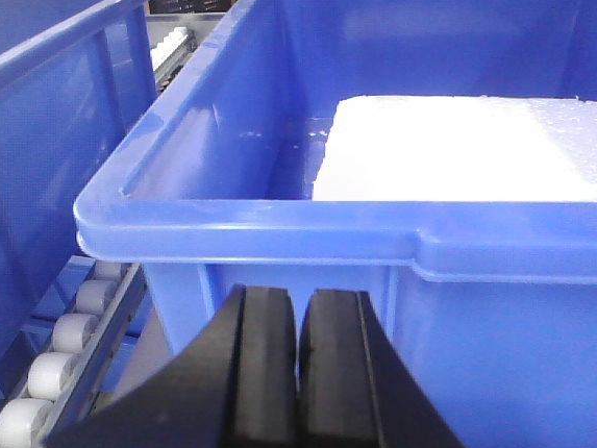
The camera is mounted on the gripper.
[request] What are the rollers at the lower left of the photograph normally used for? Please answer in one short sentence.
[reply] They are normally used to let containers or goods roll along smoothly.
[request] How far does the large blue ribbed crate seen at [380, 275] lie from the point of view of this shot? [centimetres] A rough figure will do.
[reply] 17
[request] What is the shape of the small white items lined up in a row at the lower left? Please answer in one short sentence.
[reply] They are cylindrical.
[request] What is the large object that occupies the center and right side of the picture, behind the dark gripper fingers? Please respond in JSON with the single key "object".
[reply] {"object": "blue plastic bin"}
